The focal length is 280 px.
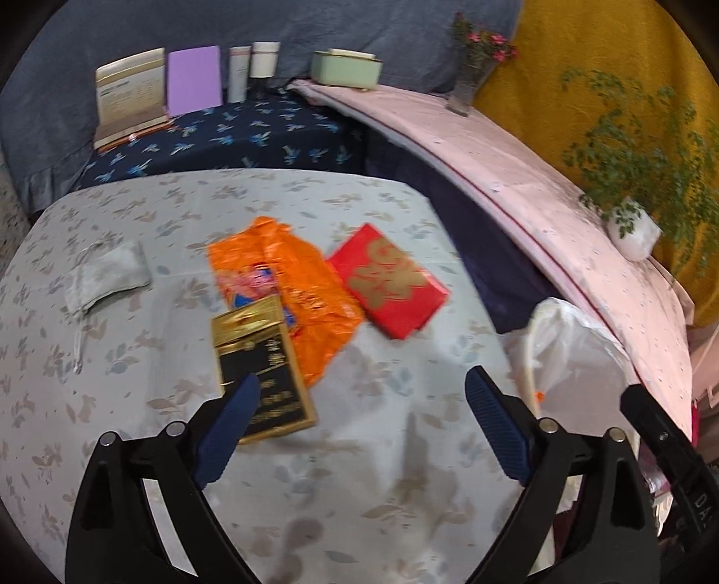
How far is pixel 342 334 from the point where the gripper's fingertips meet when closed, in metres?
0.049

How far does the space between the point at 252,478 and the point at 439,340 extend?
0.556ft

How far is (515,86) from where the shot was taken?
673 mm

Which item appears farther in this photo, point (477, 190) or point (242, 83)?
point (242, 83)

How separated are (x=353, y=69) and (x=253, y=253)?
68.7 centimetres

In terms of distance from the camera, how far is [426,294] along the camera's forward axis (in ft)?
0.634

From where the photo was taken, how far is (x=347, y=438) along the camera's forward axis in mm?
154

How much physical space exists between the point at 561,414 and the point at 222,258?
1.639 feet

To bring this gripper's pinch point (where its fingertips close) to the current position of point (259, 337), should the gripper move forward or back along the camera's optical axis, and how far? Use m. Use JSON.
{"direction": "forward", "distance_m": 0.032}

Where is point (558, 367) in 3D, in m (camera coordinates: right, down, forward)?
(0.288, 0.109, 0.314)

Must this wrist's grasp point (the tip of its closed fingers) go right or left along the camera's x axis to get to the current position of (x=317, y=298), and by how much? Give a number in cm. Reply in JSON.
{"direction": "left", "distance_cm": 2.8}

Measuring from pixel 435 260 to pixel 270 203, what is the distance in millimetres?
186

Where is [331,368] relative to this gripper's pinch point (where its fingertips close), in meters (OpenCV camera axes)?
(-0.019, 0.017, 0.052)

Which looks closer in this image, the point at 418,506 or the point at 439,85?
the point at 418,506

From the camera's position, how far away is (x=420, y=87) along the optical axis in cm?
85.6

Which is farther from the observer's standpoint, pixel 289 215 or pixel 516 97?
pixel 516 97

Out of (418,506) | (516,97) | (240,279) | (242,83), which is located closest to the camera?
(418,506)

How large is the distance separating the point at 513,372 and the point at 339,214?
23.5 centimetres

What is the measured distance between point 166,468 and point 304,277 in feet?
0.534

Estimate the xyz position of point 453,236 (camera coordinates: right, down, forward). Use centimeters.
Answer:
(21.1, -12.7, 59.6)

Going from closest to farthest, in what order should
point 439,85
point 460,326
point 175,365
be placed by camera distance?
1. point 175,365
2. point 460,326
3. point 439,85

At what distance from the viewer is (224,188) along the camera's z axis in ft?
0.931

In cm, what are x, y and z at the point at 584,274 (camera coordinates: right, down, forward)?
(30.6, -2.4, 28.5)

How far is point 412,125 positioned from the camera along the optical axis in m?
0.451

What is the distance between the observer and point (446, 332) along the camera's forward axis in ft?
0.720

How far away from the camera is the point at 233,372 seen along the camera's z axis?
15.0cm

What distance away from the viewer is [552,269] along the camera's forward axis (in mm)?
310
